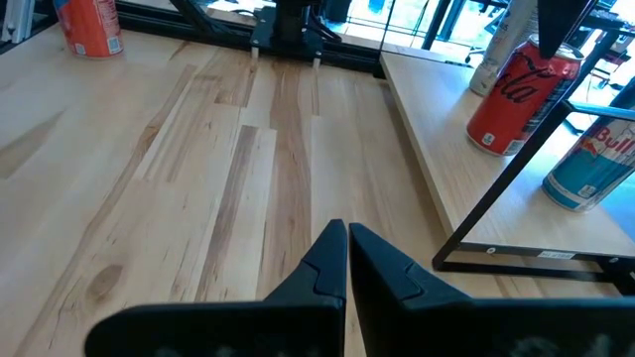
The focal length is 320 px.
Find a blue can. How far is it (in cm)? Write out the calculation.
Location: (596, 165)
Opposite edges: (576, 143), (617, 185)
Span in pixels = √((617 - 576)² + (185 - 143)²) = 59 px
Real span ≈ 5.3 cm
Depth = focal length · real span / span in pixels = 320 · 5.3 / 59 = 28.7 cm
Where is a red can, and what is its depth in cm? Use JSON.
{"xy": [534, 80], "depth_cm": 32.6}
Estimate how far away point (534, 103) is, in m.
0.338
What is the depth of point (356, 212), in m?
0.333
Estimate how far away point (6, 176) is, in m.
0.280
